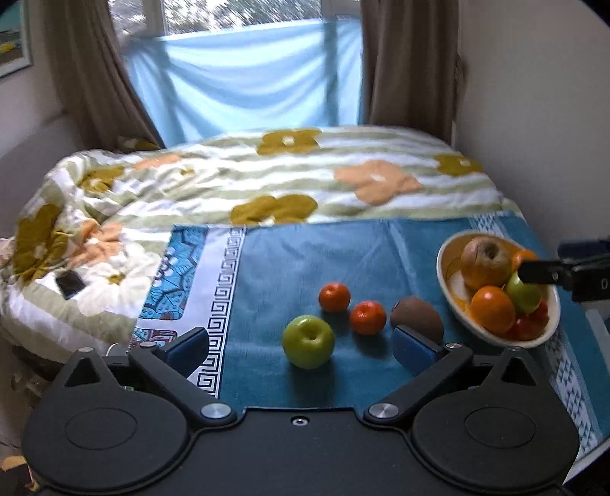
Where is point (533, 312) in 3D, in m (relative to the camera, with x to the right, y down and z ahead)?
(0.306, 0.063, 0.276)

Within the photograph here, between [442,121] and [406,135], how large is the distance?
364mm

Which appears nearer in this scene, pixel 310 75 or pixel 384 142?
pixel 384 142

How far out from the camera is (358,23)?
1.104 metres

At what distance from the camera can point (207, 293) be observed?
36.6 centimetres

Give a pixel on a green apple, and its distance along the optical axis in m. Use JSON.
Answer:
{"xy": [308, 336], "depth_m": 0.265}

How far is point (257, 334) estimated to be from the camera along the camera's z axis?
0.320m

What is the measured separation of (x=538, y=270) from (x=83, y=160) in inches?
55.04

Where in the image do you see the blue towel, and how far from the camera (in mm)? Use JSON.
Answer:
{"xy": [305, 252], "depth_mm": 414}

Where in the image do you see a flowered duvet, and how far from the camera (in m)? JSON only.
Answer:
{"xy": [267, 179], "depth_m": 0.958}

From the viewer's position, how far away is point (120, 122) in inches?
51.19

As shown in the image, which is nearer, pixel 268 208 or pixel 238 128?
pixel 268 208

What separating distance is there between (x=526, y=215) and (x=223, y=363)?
120.7 cm

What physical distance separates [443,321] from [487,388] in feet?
0.917

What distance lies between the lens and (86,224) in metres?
0.796

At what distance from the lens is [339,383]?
27.2 cm

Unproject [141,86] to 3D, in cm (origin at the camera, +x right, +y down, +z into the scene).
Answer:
(-93.0, -104.5, 123.5)

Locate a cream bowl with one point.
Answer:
(446, 282)

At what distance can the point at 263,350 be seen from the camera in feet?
1.000

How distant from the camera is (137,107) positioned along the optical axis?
4.138ft

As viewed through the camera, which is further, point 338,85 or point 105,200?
point 338,85

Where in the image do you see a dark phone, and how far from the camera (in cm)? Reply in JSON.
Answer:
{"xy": [71, 284], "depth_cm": 64.8}

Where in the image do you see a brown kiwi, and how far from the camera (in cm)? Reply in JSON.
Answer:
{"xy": [416, 317], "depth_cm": 28.4}
